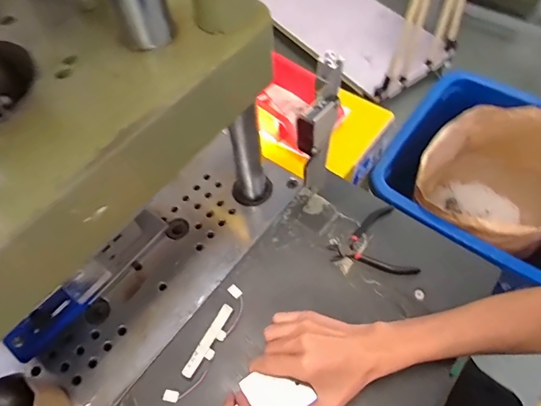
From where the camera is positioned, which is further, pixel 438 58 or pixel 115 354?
pixel 438 58

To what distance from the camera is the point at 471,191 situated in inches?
45.65

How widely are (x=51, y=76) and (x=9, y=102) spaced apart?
0.041 meters

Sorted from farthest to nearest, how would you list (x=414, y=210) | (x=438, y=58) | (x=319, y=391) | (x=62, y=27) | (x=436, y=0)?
(x=438, y=58) → (x=436, y=0) → (x=414, y=210) → (x=319, y=391) → (x=62, y=27)

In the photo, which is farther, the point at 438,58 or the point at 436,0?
the point at 438,58

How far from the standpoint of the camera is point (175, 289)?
0.549 meters

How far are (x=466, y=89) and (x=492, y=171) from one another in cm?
23.4

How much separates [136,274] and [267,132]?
33.6cm

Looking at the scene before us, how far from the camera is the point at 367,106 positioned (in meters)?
0.777

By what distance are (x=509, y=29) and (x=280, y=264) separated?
2084 millimetres

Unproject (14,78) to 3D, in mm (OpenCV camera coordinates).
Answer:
(-220, -107, 342)

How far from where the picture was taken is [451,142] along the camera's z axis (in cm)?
89.4

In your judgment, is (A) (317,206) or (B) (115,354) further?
(A) (317,206)

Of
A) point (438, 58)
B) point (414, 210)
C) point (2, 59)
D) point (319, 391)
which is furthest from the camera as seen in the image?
point (438, 58)

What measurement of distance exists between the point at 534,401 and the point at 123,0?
147.9 centimetres

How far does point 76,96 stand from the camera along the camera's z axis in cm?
34.4

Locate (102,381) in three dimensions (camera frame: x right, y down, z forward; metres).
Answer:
(-0.208, 0.221, 0.492)

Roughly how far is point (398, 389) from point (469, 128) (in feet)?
2.104

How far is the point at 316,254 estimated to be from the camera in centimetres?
56.5

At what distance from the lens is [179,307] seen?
0.535m

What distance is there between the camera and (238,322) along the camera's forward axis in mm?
514

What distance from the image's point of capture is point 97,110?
344mm

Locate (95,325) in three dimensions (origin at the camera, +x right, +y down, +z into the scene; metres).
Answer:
(-0.231, 0.161, 0.527)
